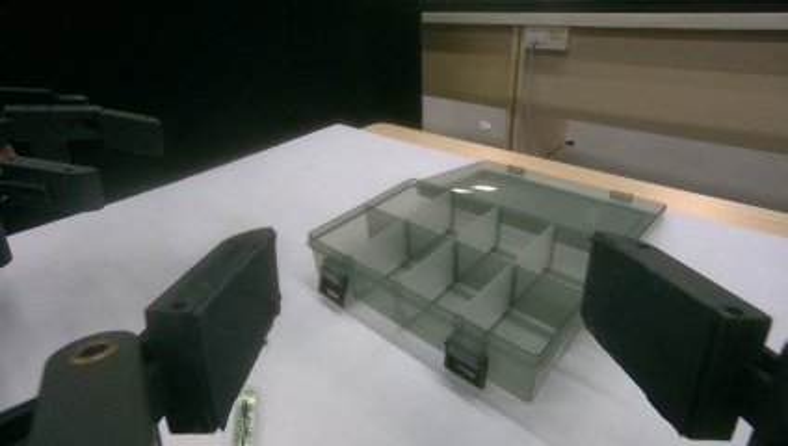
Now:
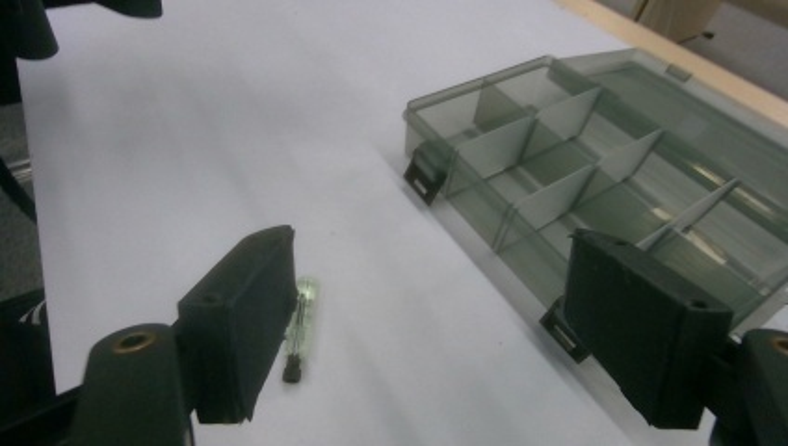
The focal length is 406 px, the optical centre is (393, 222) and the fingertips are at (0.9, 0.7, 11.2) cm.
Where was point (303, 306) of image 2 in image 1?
[246, 409]
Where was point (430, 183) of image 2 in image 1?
[338, 288]
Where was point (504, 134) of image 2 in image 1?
[386, 238]
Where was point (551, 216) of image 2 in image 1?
[440, 288]
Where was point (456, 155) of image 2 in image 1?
[350, 259]
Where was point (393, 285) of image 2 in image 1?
[322, 374]
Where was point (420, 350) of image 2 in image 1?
[353, 418]
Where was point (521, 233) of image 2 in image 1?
[417, 305]
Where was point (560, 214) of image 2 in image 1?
[448, 285]
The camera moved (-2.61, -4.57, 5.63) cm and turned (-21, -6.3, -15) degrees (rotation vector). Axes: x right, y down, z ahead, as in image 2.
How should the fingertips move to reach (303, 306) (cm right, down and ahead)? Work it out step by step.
Match in image 1: (246, 409)
Lens distortion: small
With the camera's turn undone = (246, 409) rotated by (21, 6.3, 15) degrees = (283, 214)
Parallax in y = 214 - 306 = -92 px
Pixels from centre = 214 - 222 = -8 px
Depth = (focal length × move down - pixels from centre × move ahead) / parallax = (406 × (-4.57) - (-8) × 5.63) / (-92) = (-1855.42 - (-45.04)) / (-92) = -1810.38 / (-92) = 19.7 cm
Right of the camera = (x - centre x) × depth / focal length = (303 - 393) × 19.7 / 406 = -4.4 cm
Down from the camera = (y - centre y) × depth / focal length = (306 - 222) × 19.7 / 406 = 4.1 cm
From the fingertips = (right, down, depth) - fingertips = (-4.4, 4.1, 19.7) - (0.9, 0.7, 11.2) = (-5.3, 3.4, 8.5) cm
Between the fingers? no
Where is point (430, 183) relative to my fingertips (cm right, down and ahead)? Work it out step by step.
Match in image 1: (338, 288)
Lens distortion: small
With the camera's turn undone = (338, 288) rotated by (21, 6.3, 15) degrees = (387, 128)
Parallax in y = 128 - 183 = -55 px
Pixels from centre = 128 - 222 = -94 px
Depth = (focal length × move down - pixels from centre × move ahead) / parallax = (406 × (-4.57) - (-94) × 5.63) / (-55) = (-1855.42 - (-529.22)) / (-55) = -1326.2 / (-55) = 24.1 cm
Right of the camera = (x - centre x) × depth / focal length = (430 - 393) × 24.1 / 406 = 2.2 cm
Down from the camera = (y - centre y) × depth / focal length = (183 - 222) × 24.1 / 406 = -2.3 cm
From the fingertips = (right, down, depth) - fingertips = (2.2, -2.3, 24.1) - (0.9, 0.7, 11.2) = (1.3, -3.0, 12.9) cm
Between the fingers? no
